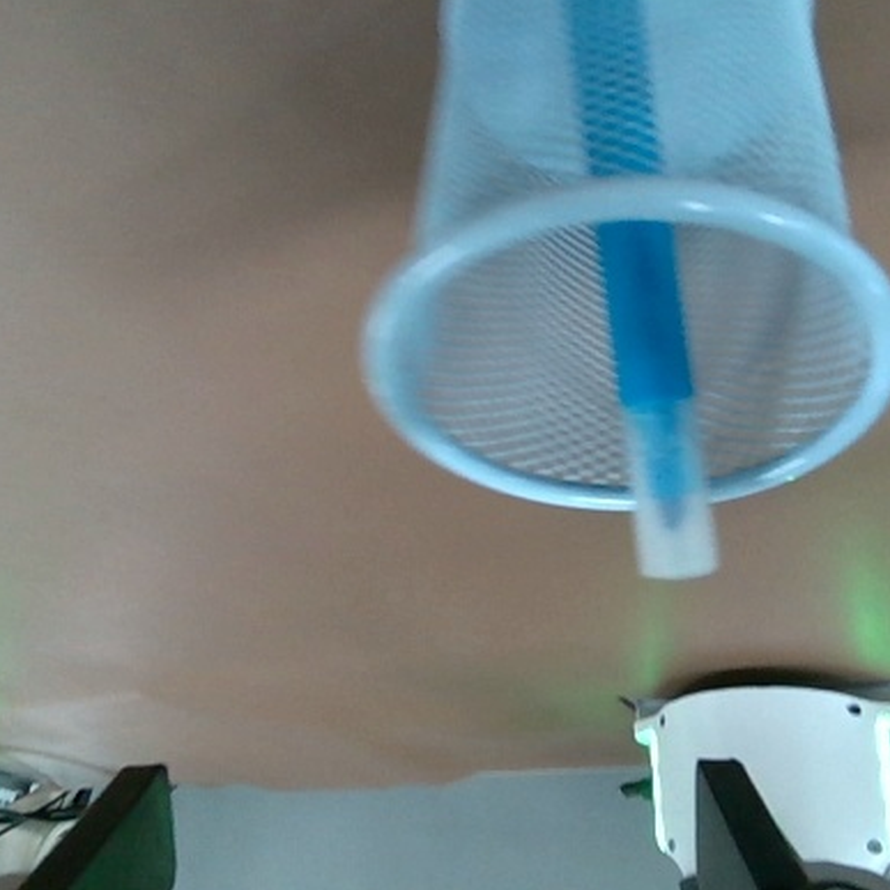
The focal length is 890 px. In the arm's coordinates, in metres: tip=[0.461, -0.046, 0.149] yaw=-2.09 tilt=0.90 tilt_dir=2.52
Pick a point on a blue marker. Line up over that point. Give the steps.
Blue marker: at (640, 290)
Going straight down, the gripper lands at: (514, 199)
Gap right in the picture ≈ 0.031 m
Gap up in the picture ≈ 0.039 m (measured parallel to the ground, though from here the point appears below the landing spot)
Picture right, in the arm's axes = (cos(yaw), sin(yaw)) = (cos(-2.09), sin(-2.09)) = (-0.496, -0.868)
Picture up, in the arm's axes = (-sin(yaw), cos(yaw)) = (0.868, -0.496)
Move = gap right × picture right + gap up × picture up = 0.031 × (-0.496, -0.868) + 0.039 × (0.868, -0.496) = (0.018, -0.046) m
Target = tip + move = (0.461, -0.046) + (0.018, -0.046) = (0.479, -0.092) m
Distance to move = √(0.018² + (-0.046)²) = 0.049 m
Lined up already (within 0.02 m)? 0.049 ≥ 0.02, so no
